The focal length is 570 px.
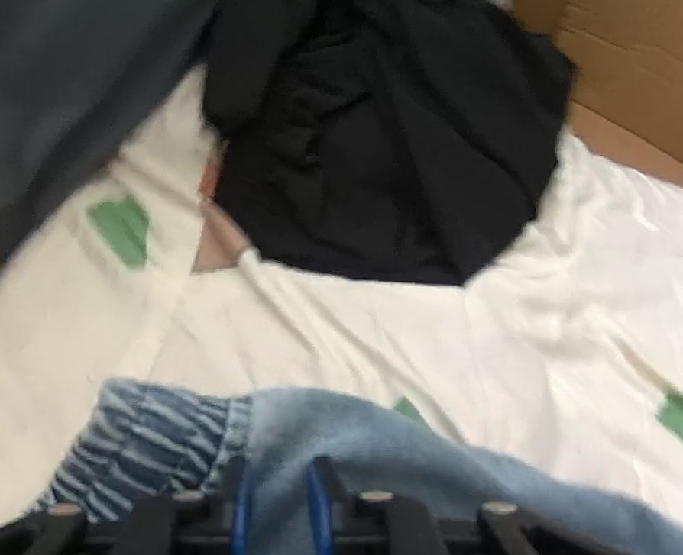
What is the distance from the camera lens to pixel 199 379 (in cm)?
24.9

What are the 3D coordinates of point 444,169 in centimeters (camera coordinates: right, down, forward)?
(5.8, -6.1, 31.4)

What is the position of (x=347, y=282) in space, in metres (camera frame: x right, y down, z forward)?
(0.003, 0.002, 0.293)

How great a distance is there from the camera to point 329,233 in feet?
0.99

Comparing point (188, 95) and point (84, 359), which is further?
point (188, 95)

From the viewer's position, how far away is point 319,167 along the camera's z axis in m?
0.31

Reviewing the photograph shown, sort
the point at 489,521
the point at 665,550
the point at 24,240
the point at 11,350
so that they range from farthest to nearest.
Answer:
the point at 24,240
the point at 11,350
the point at 665,550
the point at 489,521

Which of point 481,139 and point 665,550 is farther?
point 481,139

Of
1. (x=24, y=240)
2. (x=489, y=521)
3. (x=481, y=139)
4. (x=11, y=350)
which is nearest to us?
(x=489, y=521)

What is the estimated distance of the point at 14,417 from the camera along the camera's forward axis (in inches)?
8.62

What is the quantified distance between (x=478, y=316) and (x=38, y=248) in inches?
9.44

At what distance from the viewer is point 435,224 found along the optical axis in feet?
1.01

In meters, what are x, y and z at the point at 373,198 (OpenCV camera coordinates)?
(0.018, -0.044, 0.310)

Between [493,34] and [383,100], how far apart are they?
0.10 metres

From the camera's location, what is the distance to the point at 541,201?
1.122ft

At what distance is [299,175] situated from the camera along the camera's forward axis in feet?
1.01

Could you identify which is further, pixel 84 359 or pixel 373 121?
pixel 373 121

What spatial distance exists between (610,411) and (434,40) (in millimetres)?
241

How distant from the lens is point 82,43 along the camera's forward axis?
25.6 cm

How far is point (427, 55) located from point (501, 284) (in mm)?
145

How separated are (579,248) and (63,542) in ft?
1.15

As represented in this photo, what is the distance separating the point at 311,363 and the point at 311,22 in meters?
0.22

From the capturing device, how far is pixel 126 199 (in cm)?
30.6
